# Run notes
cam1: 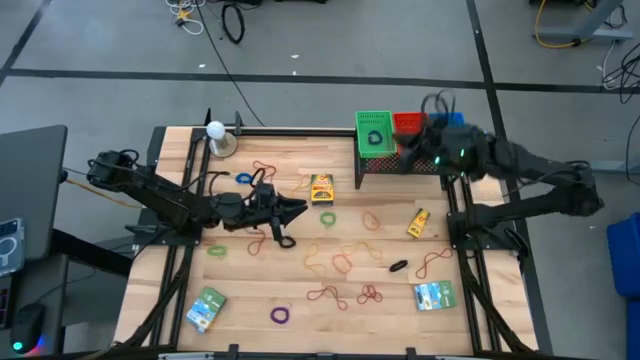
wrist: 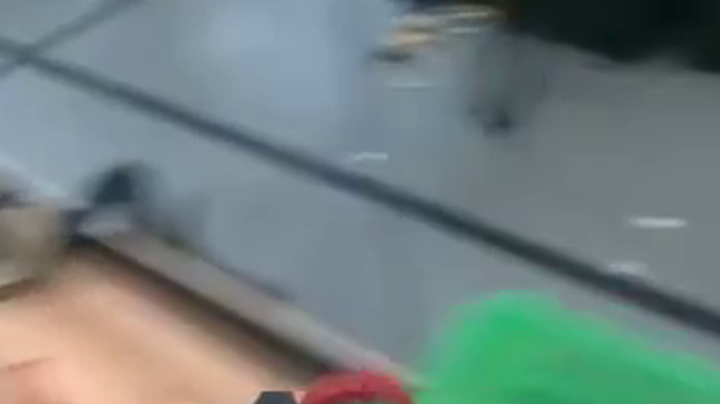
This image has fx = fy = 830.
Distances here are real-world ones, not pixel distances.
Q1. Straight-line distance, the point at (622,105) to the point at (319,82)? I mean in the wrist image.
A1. 0.86m.

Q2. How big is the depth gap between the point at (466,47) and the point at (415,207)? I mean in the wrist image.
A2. 0.60m.

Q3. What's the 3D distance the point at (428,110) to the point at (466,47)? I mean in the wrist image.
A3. 0.36m.

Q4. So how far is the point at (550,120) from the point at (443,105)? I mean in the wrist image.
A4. 0.29m.

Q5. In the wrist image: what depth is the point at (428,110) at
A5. 2.37m.

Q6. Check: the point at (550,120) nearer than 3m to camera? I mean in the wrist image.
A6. Yep.

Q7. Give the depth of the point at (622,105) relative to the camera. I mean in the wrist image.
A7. 2.29m.

